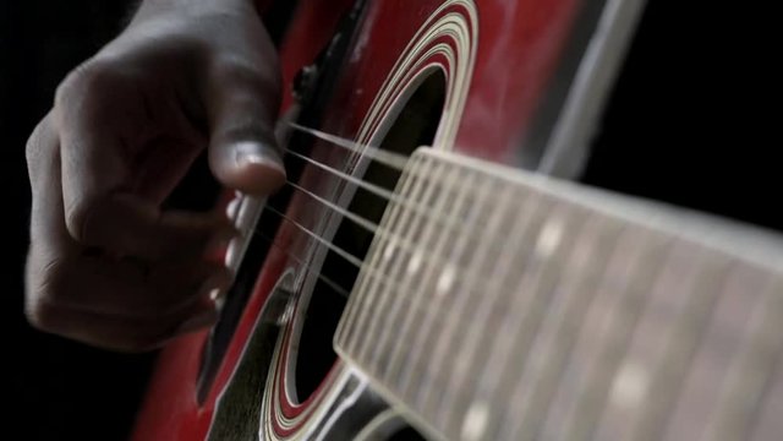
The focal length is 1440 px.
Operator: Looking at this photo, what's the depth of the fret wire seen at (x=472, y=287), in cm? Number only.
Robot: 31.3
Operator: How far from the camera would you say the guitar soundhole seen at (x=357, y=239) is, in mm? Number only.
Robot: 395
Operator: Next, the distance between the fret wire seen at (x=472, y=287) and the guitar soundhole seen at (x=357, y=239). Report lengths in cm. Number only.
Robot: 8.7
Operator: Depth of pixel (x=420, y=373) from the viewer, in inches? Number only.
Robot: 12.7
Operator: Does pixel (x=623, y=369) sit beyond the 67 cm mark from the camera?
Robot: no
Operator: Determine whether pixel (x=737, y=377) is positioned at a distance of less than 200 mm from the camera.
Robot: no
